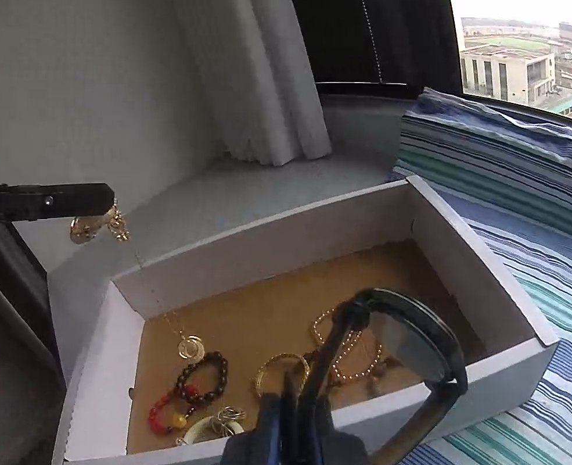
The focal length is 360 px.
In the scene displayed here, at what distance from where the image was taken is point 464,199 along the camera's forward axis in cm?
58.8

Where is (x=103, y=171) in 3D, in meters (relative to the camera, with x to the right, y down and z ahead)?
(-0.513, -0.194, 0.916)

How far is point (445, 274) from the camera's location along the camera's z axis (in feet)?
1.389

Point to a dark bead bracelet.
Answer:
(201, 378)

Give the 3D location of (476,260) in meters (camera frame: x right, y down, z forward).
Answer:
(0.196, 0.021, 0.332)

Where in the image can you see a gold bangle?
[280, 368]

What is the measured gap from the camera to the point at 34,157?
780mm

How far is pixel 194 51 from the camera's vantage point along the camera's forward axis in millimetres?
875

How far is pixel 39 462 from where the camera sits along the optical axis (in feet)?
3.217

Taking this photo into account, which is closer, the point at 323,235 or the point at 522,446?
the point at 522,446

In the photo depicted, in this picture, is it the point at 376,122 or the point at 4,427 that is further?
the point at 4,427

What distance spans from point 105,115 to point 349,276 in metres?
0.805

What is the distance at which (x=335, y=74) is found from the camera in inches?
36.89

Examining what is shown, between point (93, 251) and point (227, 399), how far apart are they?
2.222 feet

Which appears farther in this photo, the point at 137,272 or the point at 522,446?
the point at 137,272

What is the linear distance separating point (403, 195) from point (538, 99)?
16.56 inches

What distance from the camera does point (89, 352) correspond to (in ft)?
1.225

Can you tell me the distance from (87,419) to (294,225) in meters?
0.362

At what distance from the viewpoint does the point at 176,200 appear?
93.2 cm

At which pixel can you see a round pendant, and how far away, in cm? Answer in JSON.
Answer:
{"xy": [192, 347], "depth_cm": 46.4}
